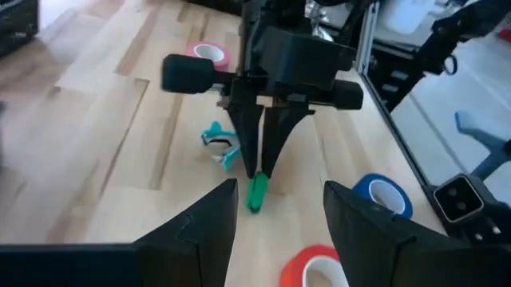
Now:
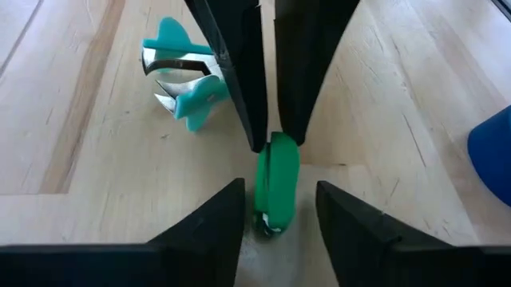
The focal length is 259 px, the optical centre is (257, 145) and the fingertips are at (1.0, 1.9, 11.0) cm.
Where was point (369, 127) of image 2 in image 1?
[299, 178]
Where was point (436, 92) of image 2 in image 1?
[338, 164]
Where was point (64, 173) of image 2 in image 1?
[158, 181]
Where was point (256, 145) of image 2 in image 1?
[250, 175]
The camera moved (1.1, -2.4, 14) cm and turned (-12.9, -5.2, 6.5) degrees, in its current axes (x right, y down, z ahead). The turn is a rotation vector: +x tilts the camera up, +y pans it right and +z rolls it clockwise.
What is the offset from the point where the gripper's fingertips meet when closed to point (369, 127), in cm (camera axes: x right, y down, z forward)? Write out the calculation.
In image 1: (299, 178)
Lens distortion: small
Without the rotation = (299, 178) rotated by (12.9, 5.2, -6.5) degrees = (324, 113)
Shift in x = 324 - 369 = -45 px
Pixels from centre = 324 - 257 = 67 px
Depth = (focal length * move right - pixels from centre * move ahead) / shift = (259 * 1.1 - 67 * 14) / (-45) = (284.9 - 938) / (-45) = -653.1 / (-45) = 14.5 cm
Right of the camera = (x - centre x) * depth / focal length = (369 - 257) * 14.5 / 259 = 6.3 cm
Down from the camera = (y - centre y) * depth / focal length = (127 - 145) * 14.5 / 259 = -1.0 cm
Offset = (right, down, depth) - fingertips = (6.3, -1.0, 14.5) - (1.0, 1.9, 11.0) = (5.3, -2.9, 3.5) cm
Between the fingers? no
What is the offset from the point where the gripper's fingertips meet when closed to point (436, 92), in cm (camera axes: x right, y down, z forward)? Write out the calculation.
In image 1: (338, 164)
Lens distortion: small
Without the rotation = (338, 164) rotated by (12.9, 5.2, -6.5) degrees = (364, 94)
Shift in x = 364 - 436 = -72 px
Pixels from centre = 364 - 257 = 107 px
Depth = (focal length * move right - pixels from centre * move ahead) / shift = (259 * 1.1 - 107 * 14) / (-72) = (284.9 - 1498) / (-72) = -1213.1 / (-72) = 16.8 cm
Right of the camera = (x - centre x) * depth / focal length = (436 - 257) * 16.8 / 259 = 11.6 cm
Down from the camera = (y - centre y) * depth / focal length = (92 - 145) * 16.8 / 259 = -3.4 cm
Offset = (right, down, depth) - fingertips = (11.6, -3.4, 16.8) - (1.0, 1.9, 11.0) = (10.6, -5.3, 5.8) cm
Between the fingers? no
